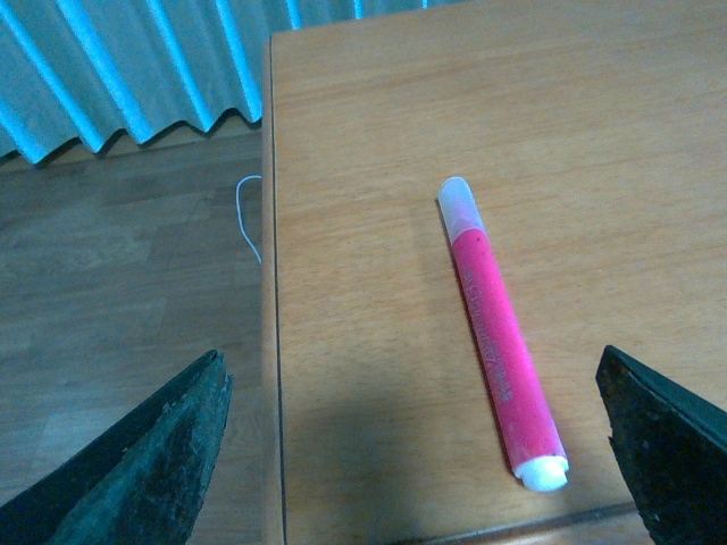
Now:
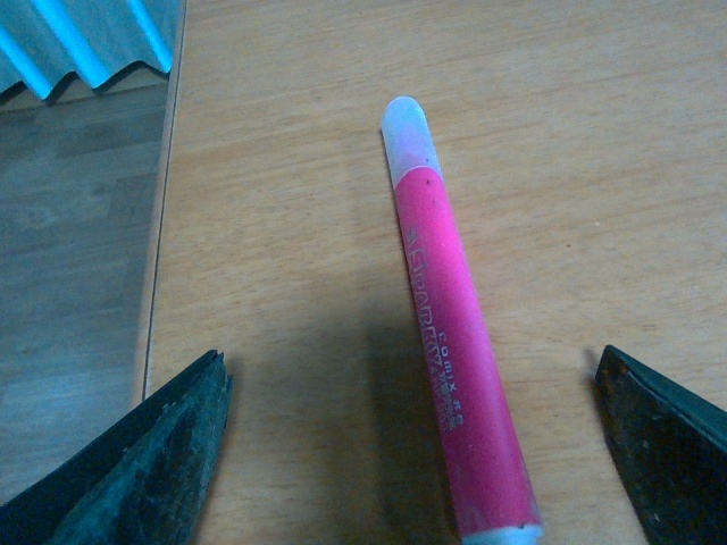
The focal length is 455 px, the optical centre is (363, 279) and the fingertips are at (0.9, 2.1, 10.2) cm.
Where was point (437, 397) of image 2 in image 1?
[493, 383]
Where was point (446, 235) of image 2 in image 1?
[493, 276]
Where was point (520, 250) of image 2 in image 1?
[544, 288]
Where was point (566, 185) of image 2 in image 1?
[576, 243]
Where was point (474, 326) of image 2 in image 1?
[516, 336]
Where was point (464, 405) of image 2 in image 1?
[512, 385]
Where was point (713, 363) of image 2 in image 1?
[682, 367]
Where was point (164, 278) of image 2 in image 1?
[284, 304]
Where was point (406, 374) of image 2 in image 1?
[467, 371]
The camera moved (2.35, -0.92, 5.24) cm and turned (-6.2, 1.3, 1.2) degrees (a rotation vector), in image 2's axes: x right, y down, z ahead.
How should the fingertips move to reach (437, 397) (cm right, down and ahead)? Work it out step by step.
Same point in image 1: (493, 383)
Lens distortion: small
Without the rotation = (493, 383) rotated by (6.2, -1.3, -1.2) degrees = (481, 329)
Shift in y = 329 − 397 = -68 px
Pixels from centre = 329 − 279 = 50 px
Depth = (focal length × move down − pixels from centre × move ahead) / shift = (455 × (-0.92) − 50 × 5.24) / (-68) = (-418.6 − 262) / (-68) = -680.6 / (-68) = 10.0 cm
Right of the camera = (x − centre x) × depth / focal length = (437 − 363) × 10.0 / 455 = 1.6 cm
Down from the camera = (y − centre y) × depth / focal length = (397 − 279) × 10.0 / 455 = 2.6 cm
Offset = (right, down, depth) − fingertips = (1.6, 2.6, 10.0) − (0.9, 2.1, 10.2) = (0.7, 0.5, -0.2) cm
Is that point where the fingertips would close? yes
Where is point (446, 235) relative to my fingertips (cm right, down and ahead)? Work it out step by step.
Same point in image 1: (493, 276)
Lens distortion: small
Without the rotation = (493, 276) rotated by (6.2, -1.3, -1.2) degrees = (482, 224)
Shift in x = 482 − 446 = 36 px
Pixels from centre = 482 − 363 = 119 px
Depth = (focal length × move right − pixels from centre × move ahead) / shift = (455 × 2.35 − 119 × 5.24) / 36 = (1069.25 − 623.56) / 36 = 445.69 / 36 = 12.4 cm
Right of the camera = (x − centre x) × depth / focal length = (446 − 363) × 12.4 / 455 = 2.3 cm
Down from the camera = (y − centre y) × depth / focal length = (235 − 279) × 12.4 / 455 = -1.2 cm
Offset = (right, down, depth) − fingertips = (2.3, -1.2, 12.4) − (0.9, 2.1, 10.2) = (1.4, -3.3, 2.2) cm
Is that point where the fingertips would close? no
